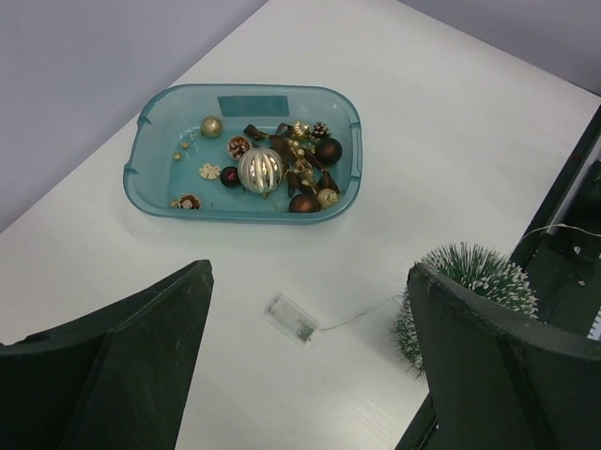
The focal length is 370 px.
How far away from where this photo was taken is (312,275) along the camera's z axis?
1.906 ft

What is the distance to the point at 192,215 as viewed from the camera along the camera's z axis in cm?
53.6

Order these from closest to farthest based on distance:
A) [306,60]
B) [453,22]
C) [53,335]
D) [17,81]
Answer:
[53,335] → [17,81] → [306,60] → [453,22]

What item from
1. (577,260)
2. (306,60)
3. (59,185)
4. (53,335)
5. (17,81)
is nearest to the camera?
(53,335)

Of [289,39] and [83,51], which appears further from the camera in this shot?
[289,39]

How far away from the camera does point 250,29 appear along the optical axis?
0.798 m

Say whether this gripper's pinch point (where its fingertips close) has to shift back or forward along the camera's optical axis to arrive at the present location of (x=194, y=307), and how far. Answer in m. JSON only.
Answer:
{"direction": "back", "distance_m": 0.021}

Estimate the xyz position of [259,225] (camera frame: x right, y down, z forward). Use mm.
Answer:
(-76, 0, 617)

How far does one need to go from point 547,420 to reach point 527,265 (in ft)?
1.970

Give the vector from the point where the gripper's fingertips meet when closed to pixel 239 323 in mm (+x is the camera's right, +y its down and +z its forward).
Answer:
(-100, 130, 405)

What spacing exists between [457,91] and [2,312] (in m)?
0.886

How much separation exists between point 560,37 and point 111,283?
95.1 cm

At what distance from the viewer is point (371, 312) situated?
555mm

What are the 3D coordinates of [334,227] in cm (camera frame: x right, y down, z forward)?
(4.9, 0.3, 61.1)

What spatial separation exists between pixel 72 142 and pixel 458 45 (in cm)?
78.0

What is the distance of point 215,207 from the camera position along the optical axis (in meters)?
0.630

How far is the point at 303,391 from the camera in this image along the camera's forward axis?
0.516m

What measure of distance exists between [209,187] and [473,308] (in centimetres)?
59.8

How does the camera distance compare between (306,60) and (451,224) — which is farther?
(306,60)

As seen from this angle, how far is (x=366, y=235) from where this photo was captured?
0.604 meters

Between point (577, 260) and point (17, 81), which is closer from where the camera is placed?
point (17, 81)

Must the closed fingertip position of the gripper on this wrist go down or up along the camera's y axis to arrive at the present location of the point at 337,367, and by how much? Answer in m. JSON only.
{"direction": "down", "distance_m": 0.185}

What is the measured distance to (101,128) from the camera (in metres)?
0.679

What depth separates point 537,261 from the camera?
0.577m

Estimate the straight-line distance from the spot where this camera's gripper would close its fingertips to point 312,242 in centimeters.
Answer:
45.3

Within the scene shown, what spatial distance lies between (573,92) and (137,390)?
89.0cm

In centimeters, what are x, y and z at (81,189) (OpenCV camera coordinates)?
(-40.2, -6.4, 65.3)
